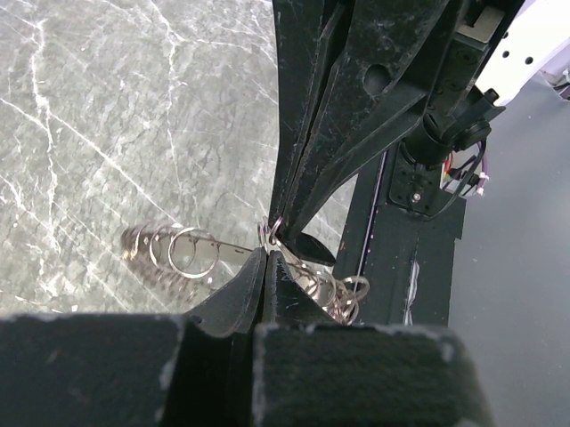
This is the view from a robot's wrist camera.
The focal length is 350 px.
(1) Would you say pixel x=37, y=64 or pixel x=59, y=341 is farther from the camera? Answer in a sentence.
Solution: In this photo, of pixel x=37, y=64 and pixel x=59, y=341, the more distant one is pixel x=37, y=64.
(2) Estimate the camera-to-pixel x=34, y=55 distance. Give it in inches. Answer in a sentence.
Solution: The depth of pixel x=34, y=55 is 18.9 inches.
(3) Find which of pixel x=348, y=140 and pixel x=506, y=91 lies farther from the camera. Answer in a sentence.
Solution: Of pixel x=348, y=140 and pixel x=506, y=91, the more remote from the camera is pixel x=506, y=91.
